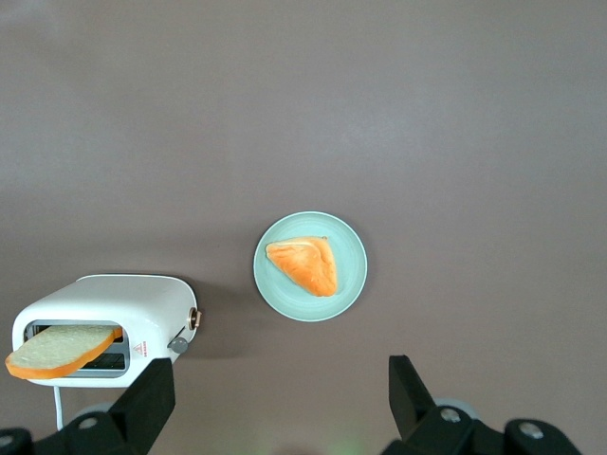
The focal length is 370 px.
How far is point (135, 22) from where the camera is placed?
1.995 ft

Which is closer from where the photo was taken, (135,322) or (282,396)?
(135,322)

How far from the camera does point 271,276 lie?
66.5 cm

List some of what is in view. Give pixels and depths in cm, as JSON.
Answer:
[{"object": "toaster button", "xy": [178, 344], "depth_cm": 53.5}]

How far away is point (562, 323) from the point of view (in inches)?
27.11

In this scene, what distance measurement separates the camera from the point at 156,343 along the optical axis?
0.52 m

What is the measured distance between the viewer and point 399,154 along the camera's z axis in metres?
0.64

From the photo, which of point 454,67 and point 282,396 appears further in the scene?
point 282,396

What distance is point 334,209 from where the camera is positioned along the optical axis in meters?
0.66

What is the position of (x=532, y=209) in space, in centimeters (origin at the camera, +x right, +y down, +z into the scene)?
(40.7, -3.5, 65.7)

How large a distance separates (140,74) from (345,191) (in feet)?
1.33

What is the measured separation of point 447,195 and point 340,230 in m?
0.20

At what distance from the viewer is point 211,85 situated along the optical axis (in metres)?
0.62

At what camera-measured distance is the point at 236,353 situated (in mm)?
692

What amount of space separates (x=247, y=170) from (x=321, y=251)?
0.19m

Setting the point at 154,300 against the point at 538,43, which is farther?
the point at 538,43

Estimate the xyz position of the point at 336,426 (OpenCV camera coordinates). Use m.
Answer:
(0.056, 0.390, 0.716)

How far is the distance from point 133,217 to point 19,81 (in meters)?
0.29
